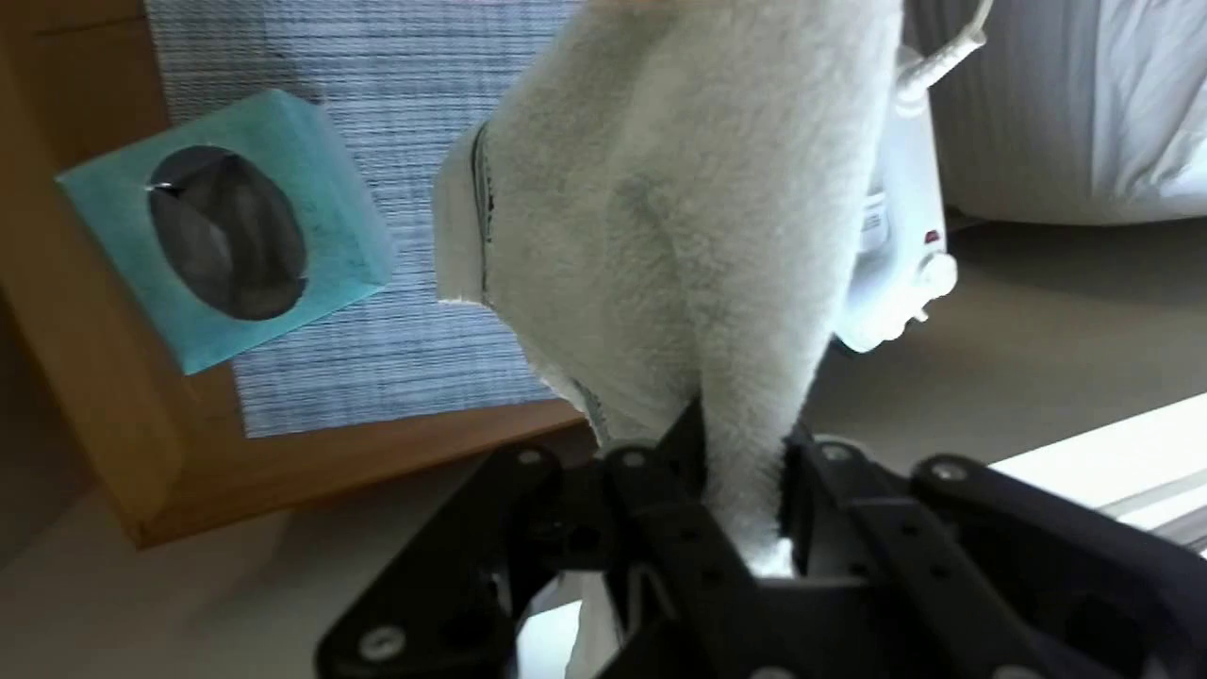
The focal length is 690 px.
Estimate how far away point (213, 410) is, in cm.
49.7
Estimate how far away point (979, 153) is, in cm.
81.7
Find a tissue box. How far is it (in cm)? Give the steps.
Position in the image: (228, 210)
Edges: (186, 124), (280, 334)
Apparent span = √((280 - 186)² + (334 - 124)²) = 230 px
Actual span ≈ 11.1 cm
Distance = focal length · actual span / apparent span = 690 · 11.1 / 230 = 33.3 cm
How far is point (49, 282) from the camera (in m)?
0.455
